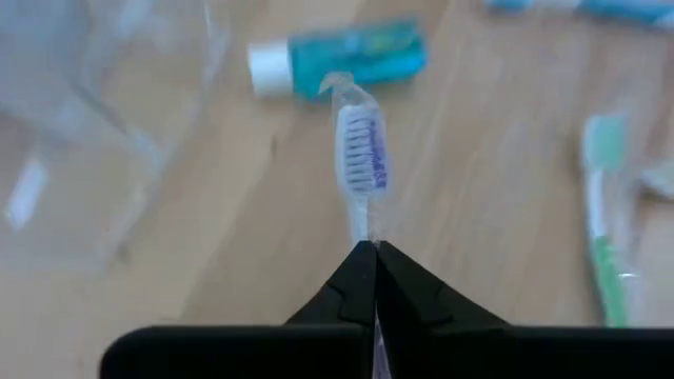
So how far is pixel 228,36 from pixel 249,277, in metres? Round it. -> around 0.14 m
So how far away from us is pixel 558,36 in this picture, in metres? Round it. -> around 0.22 m
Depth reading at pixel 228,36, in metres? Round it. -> around 0.20 m
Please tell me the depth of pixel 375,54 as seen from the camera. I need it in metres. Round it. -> around 0.18 m
